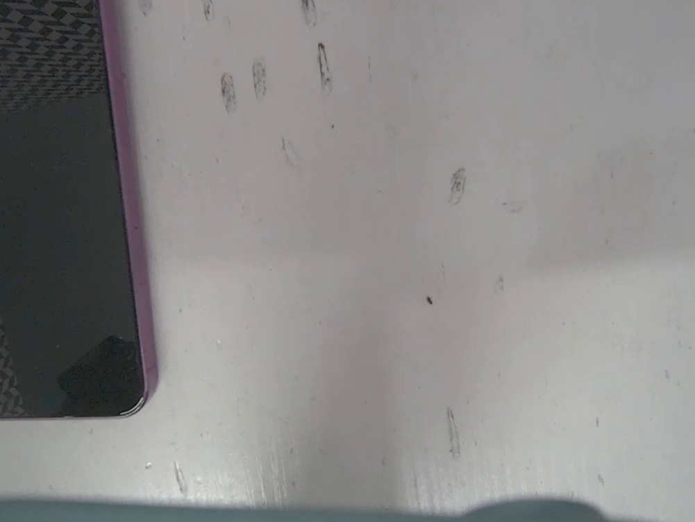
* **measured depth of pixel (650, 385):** 16.2cm.
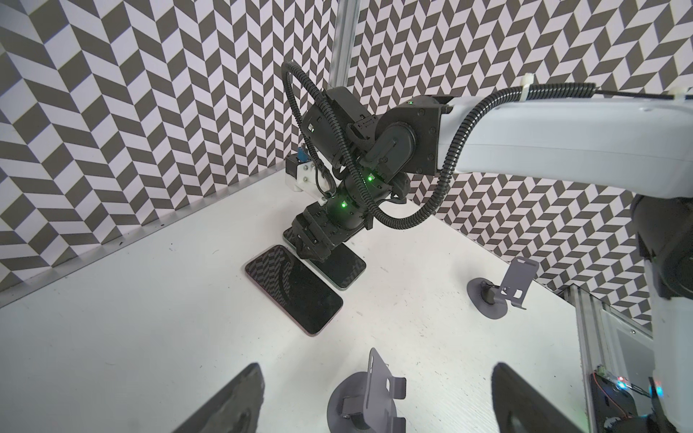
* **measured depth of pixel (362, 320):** 37.4cm.
